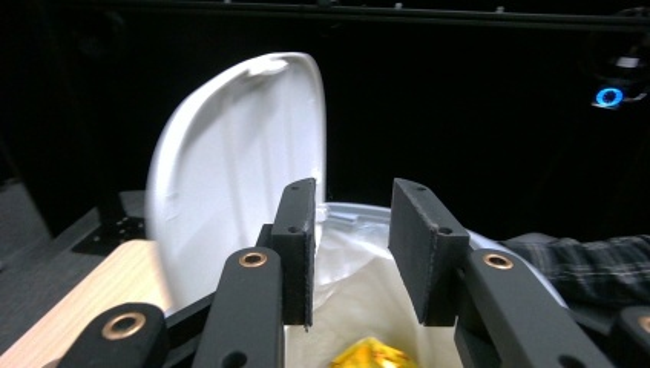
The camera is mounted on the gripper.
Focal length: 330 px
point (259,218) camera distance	0.165m
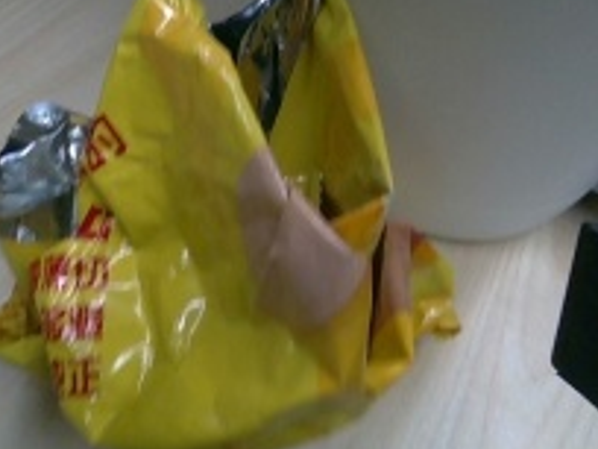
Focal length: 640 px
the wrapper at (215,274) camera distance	0.126m
